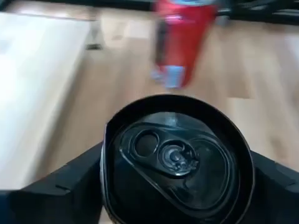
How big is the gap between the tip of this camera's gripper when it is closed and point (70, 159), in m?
0.156

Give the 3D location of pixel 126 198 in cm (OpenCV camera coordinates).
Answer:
(-0.8, 3.2, 7.3)

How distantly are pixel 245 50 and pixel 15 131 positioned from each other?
359 mm

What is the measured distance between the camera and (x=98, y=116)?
260 mm

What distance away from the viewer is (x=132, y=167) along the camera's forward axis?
0.076 m

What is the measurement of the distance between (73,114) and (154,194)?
0.701ft

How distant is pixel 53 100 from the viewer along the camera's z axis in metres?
0.217

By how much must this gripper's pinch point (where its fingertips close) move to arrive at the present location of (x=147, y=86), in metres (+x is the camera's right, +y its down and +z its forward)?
(-0.012, -0.057, 0.184)

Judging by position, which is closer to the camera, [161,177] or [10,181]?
[161,177]

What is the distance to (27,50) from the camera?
258 mm

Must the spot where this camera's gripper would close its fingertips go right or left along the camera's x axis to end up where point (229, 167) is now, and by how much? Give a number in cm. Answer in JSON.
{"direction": "right", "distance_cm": 2.2}

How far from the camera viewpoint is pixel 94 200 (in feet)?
0.254

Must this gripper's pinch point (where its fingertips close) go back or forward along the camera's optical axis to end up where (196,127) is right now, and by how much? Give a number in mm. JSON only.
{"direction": "back", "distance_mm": 24}

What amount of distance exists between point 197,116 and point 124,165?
37mm

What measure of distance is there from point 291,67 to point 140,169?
35.8cm

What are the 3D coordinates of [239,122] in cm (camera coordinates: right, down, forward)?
(11.8, 1.3, 26.5)

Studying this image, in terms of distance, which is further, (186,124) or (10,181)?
(10,181)

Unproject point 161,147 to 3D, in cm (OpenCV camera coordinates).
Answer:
(0.5, 1.4, 8.0)

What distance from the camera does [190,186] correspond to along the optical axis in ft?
0.242

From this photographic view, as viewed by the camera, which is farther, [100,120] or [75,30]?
[75,30]

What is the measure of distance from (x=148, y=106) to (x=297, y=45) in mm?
402

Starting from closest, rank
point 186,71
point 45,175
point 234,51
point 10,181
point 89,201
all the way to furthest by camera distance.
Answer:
point 89,201
point 10,181
point 45,175
point 186,71
point 234,51

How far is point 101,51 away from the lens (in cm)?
33.0

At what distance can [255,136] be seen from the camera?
0.254 m

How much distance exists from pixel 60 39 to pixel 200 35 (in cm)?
18.7

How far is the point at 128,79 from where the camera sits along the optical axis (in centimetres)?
29.9

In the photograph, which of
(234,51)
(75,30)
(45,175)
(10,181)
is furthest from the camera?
(234,51)
